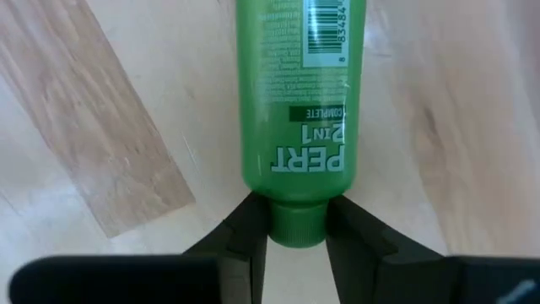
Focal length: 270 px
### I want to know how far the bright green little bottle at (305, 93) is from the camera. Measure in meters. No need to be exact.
~0.08 m

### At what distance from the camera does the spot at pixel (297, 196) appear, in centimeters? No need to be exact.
~8 cm

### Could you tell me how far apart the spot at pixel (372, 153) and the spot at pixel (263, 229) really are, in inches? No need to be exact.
~2 in

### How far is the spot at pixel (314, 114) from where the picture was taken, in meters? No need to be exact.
~0.08 m

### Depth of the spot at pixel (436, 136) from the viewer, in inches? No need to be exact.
~4 in

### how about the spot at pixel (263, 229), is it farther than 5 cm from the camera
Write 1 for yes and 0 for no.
1

